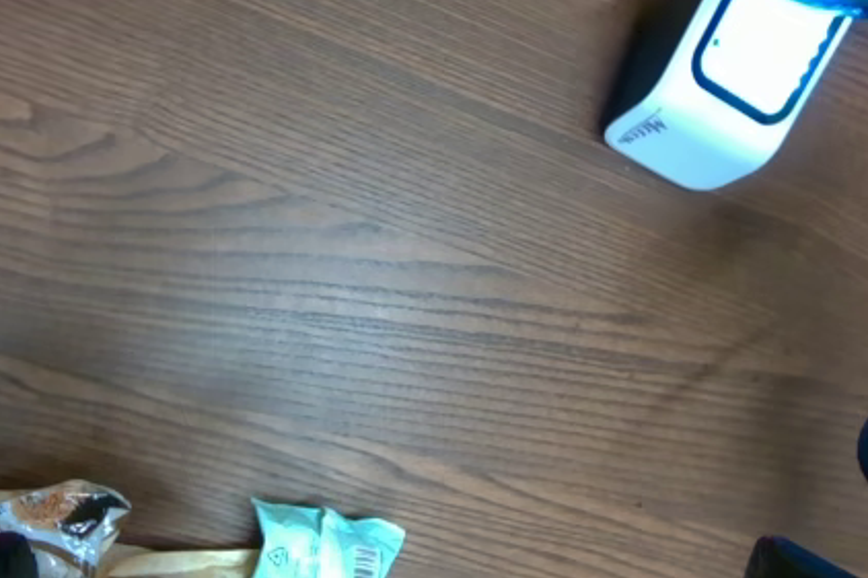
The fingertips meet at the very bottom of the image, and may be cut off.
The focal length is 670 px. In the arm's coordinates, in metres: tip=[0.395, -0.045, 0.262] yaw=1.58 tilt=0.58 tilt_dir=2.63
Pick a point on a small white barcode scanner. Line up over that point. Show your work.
Small white barcode scanner: at (733, 48)
Going straight down, the gripper lands at: (221, 416)
Offset right in the image ≈ 0.263 m
Offset up in the image ≈ 0.206 m
Image right, in the arm's axes = (cos(yaw), sin(yaw)) = (cos(1.58), sin(1.58)) = (-0.009, 1.000)
Image up, in the arm's axes = (-sin(yaw), cos(yaw)) = (-1.000, -0.009)
Move = offset right × image right + offset up × image up = 0.263 × (-0.009, 1.000) + 0.206 × (-1.000, -0.009) = (-0.208, 0.261) m
Goal = tip + move = (0.395, -0.045) + (-0.208, 0.261) = (0.187, 0.216) m
Length of the move = √((-0.208)² + 0.261²) = 0.334 m
Lined up already (within 0.02 m)? 0.334 ≥ 0.02, so no
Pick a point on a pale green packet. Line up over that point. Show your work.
Pale green packet: at (330, 554)
Going straight down, the gripper lands at: (221, 416)
Offset right in the image ≈ 0.049 m
Offset up in the image ≈ -0.064 m
Image right, in the arm's axes = (cos(yaw), sin(yaw)) = (cos(1.58), sin(1.58)) = (-0.009, 1.000)
Image up, in the arm's axes = (-sin(yaw), cos(yaw)) = (-1.000, -0.009)
Move = offset right × image right + offset up × image up = 0.049 × (-0.009, 1.000) + (-0.064) × (-1.000, -0.009) = (0.064, 0.050) m
Goal = tip + move = (0.395, -0.045) + (0.064, 0.050) = (0.459, 0.005) m
Length of the move = √(0.064² + 0.050²) = 0.081 m
Lined up already (within 0.02 m)? 0.081 ≥ 0.02, so no
